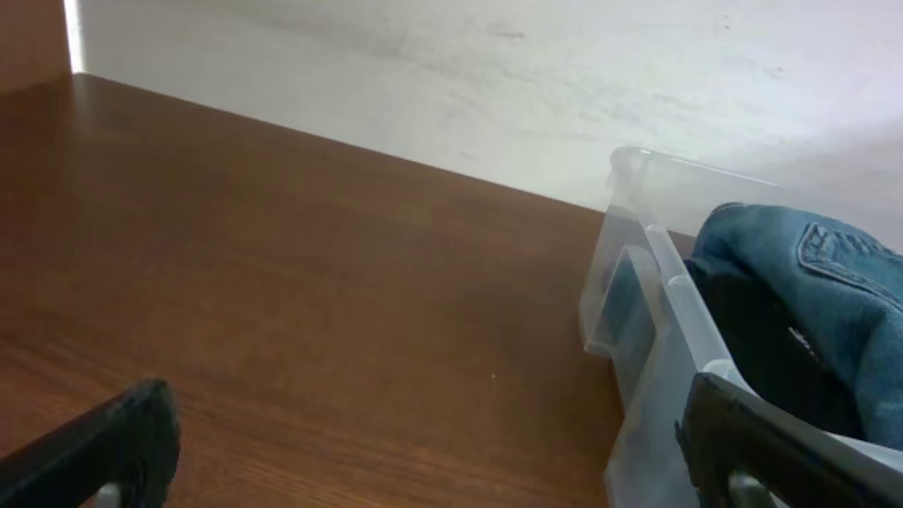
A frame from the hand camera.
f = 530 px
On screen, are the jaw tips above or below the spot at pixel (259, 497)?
above
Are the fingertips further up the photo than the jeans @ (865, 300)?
no
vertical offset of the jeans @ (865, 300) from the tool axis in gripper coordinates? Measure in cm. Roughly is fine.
down by 6 centimeters
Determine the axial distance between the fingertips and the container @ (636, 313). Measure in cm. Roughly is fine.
approx. 20 centimeters
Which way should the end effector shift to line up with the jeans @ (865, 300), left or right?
right
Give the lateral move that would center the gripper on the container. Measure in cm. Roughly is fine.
right by 13 centimeters
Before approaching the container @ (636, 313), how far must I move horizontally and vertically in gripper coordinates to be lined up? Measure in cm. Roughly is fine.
right by 13 centimeters, then down by 13 centimeters
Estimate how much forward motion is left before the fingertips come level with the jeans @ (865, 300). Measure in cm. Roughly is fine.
approx. 12 centimeters
